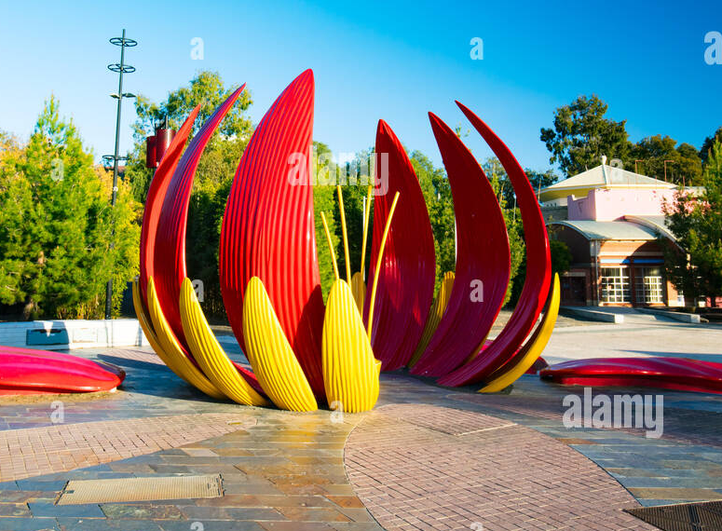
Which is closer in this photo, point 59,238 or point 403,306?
point 403,306

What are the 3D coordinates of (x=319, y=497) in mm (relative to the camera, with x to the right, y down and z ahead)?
(-330, 1792, 5539)

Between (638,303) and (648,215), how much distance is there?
5.80m

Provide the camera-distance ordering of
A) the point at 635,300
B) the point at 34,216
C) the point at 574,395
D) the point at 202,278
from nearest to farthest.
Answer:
the point at 574,395, the point at 34,216, the point at 202,278, the point at 635,300

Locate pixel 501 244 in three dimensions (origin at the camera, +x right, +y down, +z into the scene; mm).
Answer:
(2185, -339, 10927)

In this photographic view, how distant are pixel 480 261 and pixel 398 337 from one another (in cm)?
218

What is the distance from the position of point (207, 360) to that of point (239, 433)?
1.70 metres

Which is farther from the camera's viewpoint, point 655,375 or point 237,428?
point 655,375

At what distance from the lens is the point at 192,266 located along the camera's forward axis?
2715 cm

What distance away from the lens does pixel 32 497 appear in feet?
17.6

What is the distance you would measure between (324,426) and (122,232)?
48.0 ft

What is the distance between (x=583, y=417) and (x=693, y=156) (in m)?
57.9

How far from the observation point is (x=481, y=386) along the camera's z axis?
11089mm

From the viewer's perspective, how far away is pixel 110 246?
20.6m

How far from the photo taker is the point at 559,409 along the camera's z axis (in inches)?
384

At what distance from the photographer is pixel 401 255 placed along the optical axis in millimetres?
12496

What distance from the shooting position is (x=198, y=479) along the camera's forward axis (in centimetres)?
599

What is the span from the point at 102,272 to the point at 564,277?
79.8ft

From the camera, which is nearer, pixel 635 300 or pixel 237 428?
pixel 237 428

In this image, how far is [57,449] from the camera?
708 centimetres

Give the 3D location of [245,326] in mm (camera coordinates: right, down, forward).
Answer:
(-1385, 720, 8356)

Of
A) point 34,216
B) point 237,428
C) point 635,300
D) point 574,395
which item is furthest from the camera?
point 635,300

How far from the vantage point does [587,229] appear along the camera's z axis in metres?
34.0
